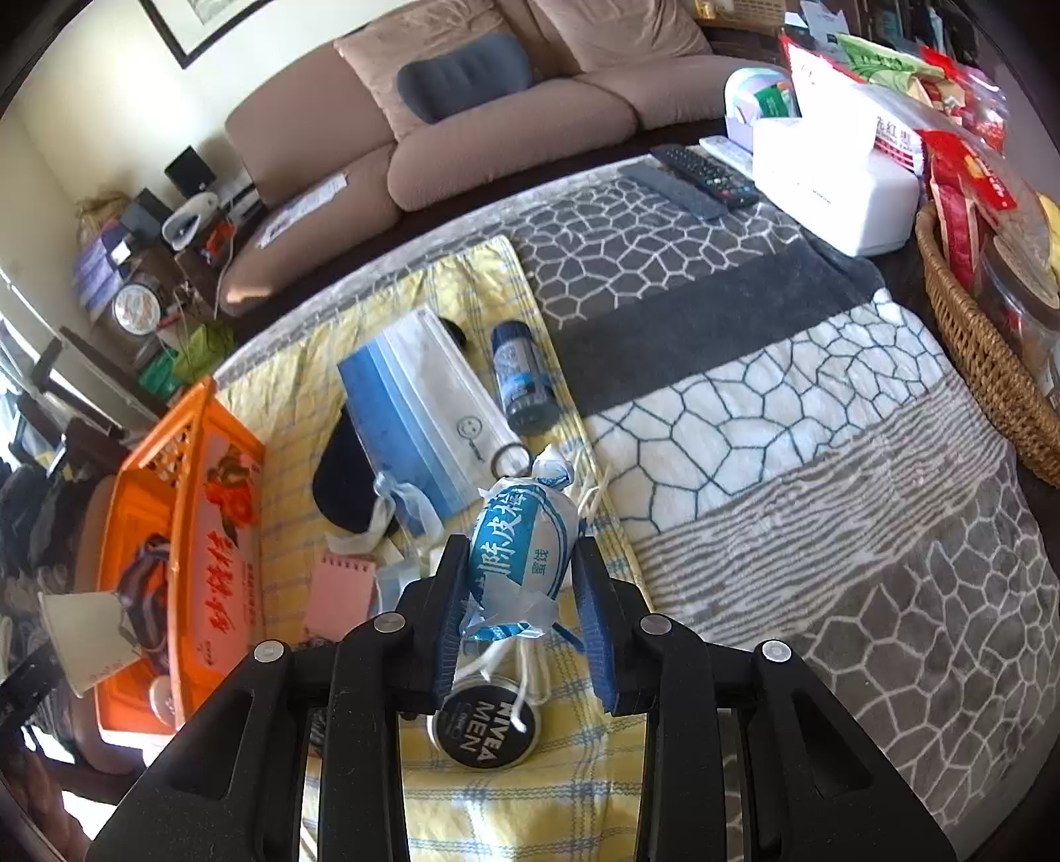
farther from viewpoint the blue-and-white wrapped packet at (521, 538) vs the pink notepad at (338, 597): pink notepad
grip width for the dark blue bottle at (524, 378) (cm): 3
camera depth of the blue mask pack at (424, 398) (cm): 29
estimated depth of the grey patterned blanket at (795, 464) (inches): 8
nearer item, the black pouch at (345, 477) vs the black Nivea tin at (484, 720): black Nivea tin
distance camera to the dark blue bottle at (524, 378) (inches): 11
